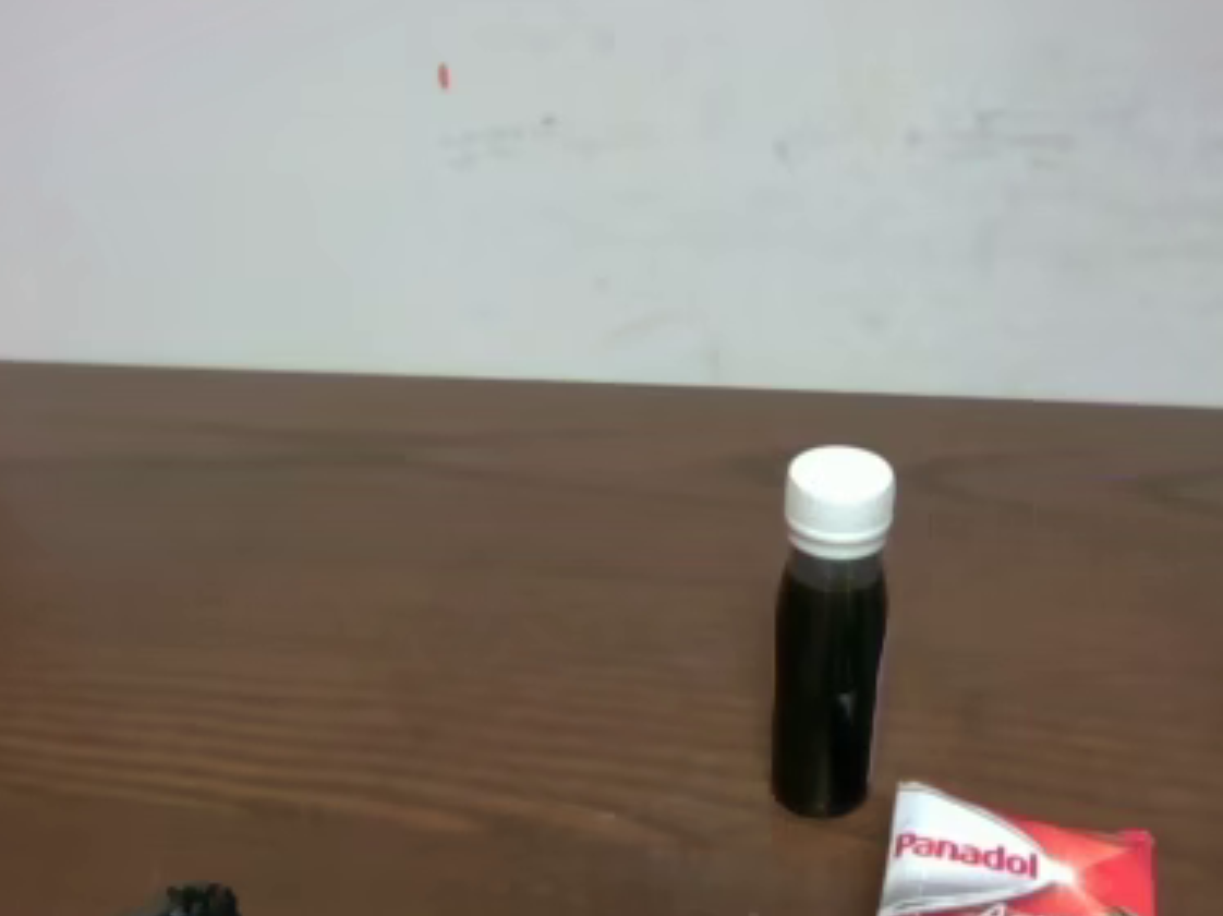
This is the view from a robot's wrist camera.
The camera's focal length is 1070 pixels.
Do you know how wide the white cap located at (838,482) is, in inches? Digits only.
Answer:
1.1
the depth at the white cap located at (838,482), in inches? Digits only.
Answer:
11.3
